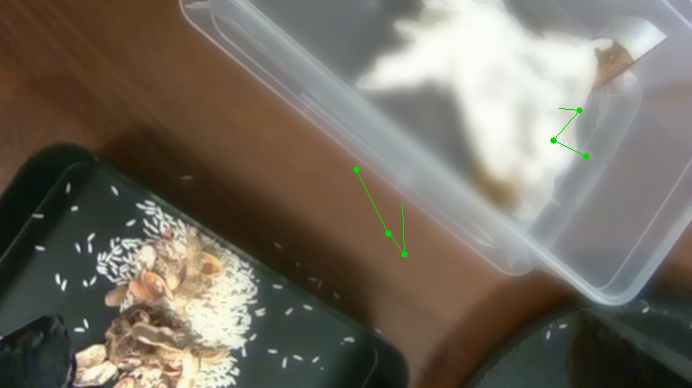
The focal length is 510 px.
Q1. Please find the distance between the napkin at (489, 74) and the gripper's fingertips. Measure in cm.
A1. Approximately 27.2 centimeters.

